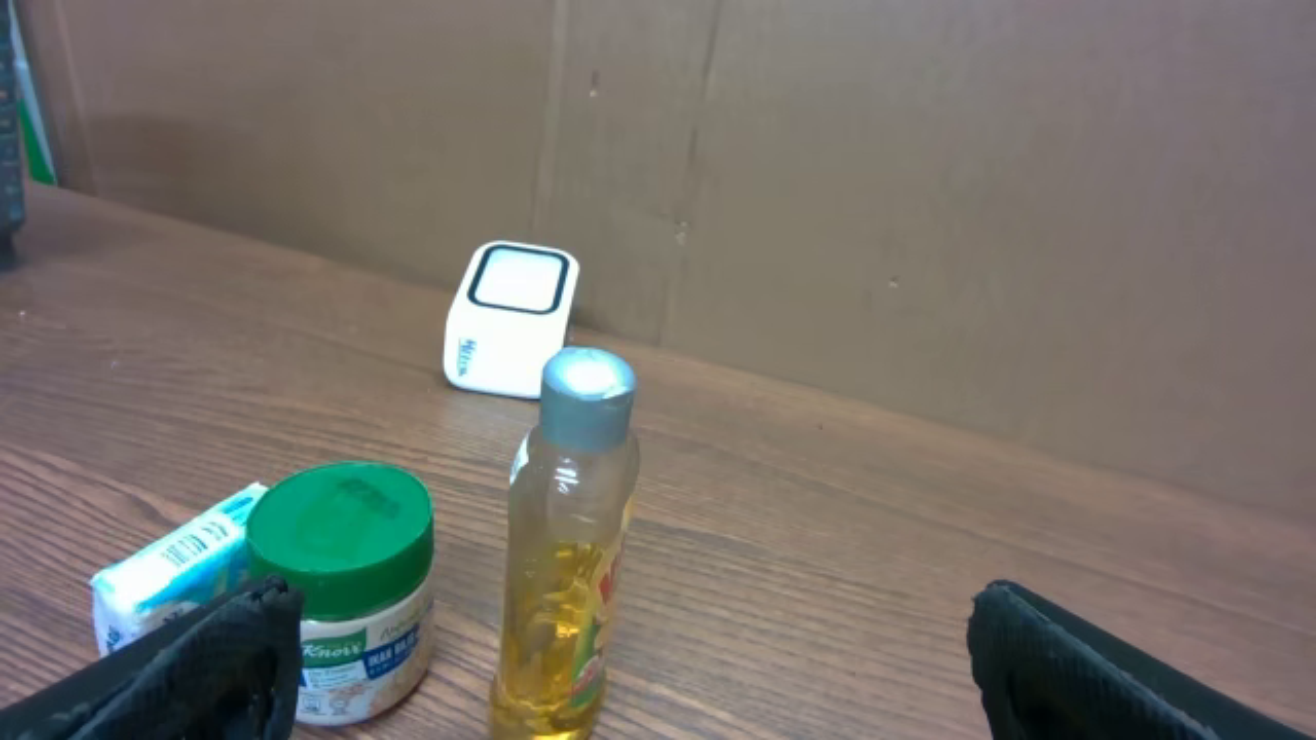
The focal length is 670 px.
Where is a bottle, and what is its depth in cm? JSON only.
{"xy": [578, 459], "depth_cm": 21.7}
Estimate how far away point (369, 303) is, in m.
0.642
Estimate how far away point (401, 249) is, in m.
0.717
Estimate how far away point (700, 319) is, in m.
0.641
